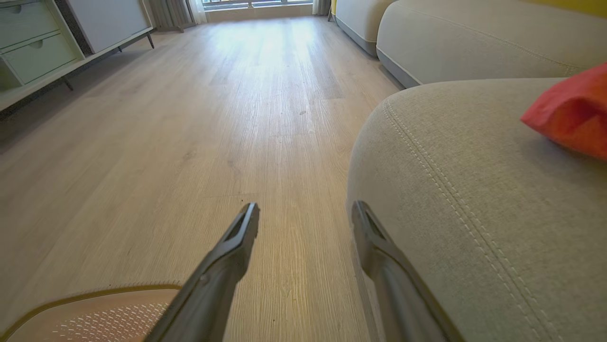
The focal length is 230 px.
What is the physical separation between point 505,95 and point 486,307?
0.233 m

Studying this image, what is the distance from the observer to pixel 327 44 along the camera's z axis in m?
1.901

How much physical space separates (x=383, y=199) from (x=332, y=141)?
24.42 inches

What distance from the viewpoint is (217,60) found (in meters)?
1.765

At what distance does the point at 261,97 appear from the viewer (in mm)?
1212

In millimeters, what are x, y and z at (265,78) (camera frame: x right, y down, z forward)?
(-223, -553, 1416)

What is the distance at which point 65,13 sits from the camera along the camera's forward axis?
1.243 metres

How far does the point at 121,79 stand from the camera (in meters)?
1.588

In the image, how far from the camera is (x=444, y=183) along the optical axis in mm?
200

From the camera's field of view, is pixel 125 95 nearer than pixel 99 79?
Yes

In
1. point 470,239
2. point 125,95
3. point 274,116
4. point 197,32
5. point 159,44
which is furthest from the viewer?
point 197,32

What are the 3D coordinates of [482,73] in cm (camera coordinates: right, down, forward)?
(49.7, -26.5, 63.1)

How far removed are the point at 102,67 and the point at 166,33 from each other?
4.069 feet

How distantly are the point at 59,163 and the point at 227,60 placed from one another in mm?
1241

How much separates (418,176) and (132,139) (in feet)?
3.695

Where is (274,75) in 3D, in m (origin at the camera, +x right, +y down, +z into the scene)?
(-0.172, -0.582, 1.446)

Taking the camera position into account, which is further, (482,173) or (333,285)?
(333,285)

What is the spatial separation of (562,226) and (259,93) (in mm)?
1263

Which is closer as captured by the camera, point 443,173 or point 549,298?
point 549,298

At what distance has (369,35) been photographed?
1.499 metres

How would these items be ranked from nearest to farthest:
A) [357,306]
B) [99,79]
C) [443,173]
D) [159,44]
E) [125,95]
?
[443,173] → [357,306] → [125,95] → [99,79] → [159,44]

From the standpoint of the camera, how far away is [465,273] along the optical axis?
157 millimetres

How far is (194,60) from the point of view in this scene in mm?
1800
